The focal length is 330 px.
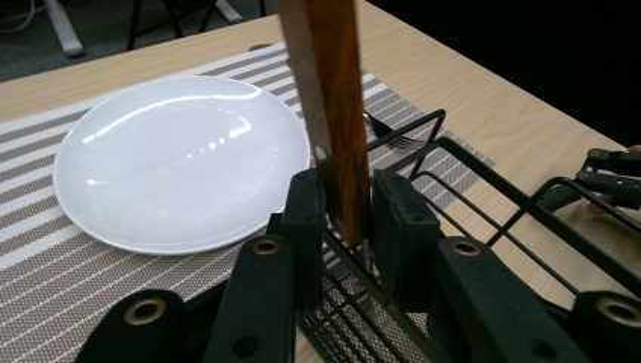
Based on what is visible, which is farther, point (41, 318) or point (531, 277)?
point (531, 277)

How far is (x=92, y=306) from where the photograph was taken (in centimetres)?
20.6

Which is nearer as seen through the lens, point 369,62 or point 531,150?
point 531,150

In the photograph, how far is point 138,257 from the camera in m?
0.229

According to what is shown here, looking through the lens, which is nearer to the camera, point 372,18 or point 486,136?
point 486,136

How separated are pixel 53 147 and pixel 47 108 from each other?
5.8 cm

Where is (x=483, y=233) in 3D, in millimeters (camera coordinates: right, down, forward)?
(140, 45, 282)

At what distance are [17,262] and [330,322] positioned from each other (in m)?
0.211

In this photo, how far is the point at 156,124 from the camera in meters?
0.304

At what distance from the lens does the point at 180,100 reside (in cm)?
32.4

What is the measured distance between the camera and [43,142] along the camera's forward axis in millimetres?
283

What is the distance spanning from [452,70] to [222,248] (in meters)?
0.382

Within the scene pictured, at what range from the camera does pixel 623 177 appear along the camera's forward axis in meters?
0.257

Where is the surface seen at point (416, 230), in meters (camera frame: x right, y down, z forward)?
(0.021, 0.011, 0.073)

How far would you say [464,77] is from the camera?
436 millimetres

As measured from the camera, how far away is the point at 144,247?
0.217 meters

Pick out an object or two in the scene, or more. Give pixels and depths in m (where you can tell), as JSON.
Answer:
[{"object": "wooden-handled utensil", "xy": [328, 106]}, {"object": "white plate", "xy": [177, 159], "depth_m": 0.283}]

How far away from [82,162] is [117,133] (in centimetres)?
4.1
